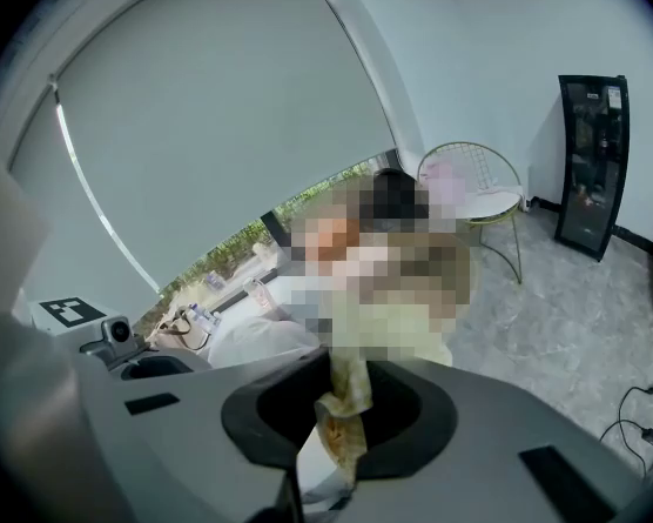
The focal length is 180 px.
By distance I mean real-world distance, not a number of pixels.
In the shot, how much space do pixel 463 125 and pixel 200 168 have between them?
157.5 centimetres

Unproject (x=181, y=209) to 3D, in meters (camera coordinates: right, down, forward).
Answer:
(-0.773, -0.269, 0.790)

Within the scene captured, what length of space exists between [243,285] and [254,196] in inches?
18.46

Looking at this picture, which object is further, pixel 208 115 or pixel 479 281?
pixel 479 281

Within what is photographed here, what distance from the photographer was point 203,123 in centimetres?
65.5

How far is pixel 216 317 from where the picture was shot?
1079 millimetres

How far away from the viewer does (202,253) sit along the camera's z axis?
3.002ft

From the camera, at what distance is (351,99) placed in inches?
30.80

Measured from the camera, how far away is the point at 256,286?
92.3 centimetres

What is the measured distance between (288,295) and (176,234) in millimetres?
718

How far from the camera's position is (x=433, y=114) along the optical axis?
0.720m

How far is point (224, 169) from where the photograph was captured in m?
0.782

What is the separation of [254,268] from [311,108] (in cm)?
118.8

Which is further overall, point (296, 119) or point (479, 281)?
point (479, 281)

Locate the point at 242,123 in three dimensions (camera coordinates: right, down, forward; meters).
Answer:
(-0.428, -0.675, 0.712)

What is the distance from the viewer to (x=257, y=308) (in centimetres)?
100.9

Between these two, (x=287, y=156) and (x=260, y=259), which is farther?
(x=260, y=259)

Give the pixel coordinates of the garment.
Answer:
[344, 409]
